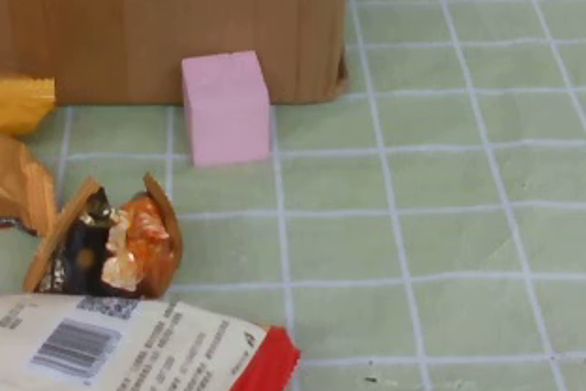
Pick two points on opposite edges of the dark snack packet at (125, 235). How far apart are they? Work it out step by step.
Physical size ≈ 5.4 cm
Endpoints: (49, 233), (181, 238)
Apparent size = √((181 − 49)² + (238 − 233)²) = 132 px
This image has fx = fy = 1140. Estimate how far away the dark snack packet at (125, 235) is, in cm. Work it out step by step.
Distance = focal length × physical size / apparent size = 1140 × 5.4 / 132 = 46.6 cm
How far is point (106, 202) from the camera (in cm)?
47.3
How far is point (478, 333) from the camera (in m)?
0.451
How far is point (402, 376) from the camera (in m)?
0.435
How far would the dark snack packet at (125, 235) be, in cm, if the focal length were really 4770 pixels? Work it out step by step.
Distance = focal length × physical size / apparent size = 4770 × 5.4 / 132 = 195.1 cm
